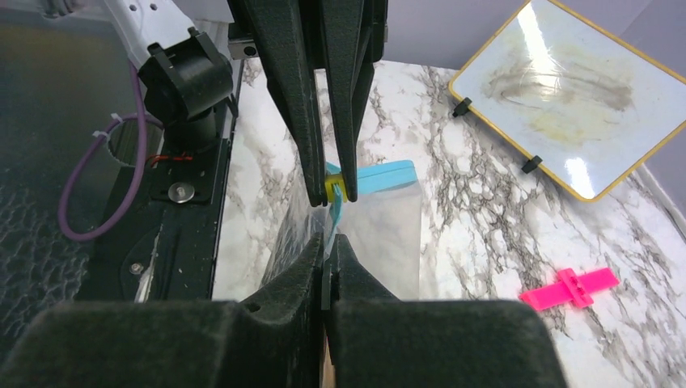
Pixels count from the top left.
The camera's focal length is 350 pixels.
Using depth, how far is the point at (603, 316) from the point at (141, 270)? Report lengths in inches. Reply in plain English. The straight-line distance between the point at (603, 316) and the point at (141, 270) is 21.9 inches.
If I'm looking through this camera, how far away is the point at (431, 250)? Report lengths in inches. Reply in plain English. From the lens, the point at (431, 250) is about 17.7 inches away.
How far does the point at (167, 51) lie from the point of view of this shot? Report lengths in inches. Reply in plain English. Looking through the camera, the point at (167, 51) is about 13.6 inches away.
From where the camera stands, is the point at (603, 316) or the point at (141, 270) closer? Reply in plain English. When the point at (603, 316) and the point at (141, 270) are compared by distance to the camera, the closer is the point at (141, 270).
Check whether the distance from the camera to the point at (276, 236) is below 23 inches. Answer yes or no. Yes.
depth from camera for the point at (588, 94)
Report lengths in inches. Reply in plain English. The z-distance from the camera to the point at (588, 94) is 20.7 inches.
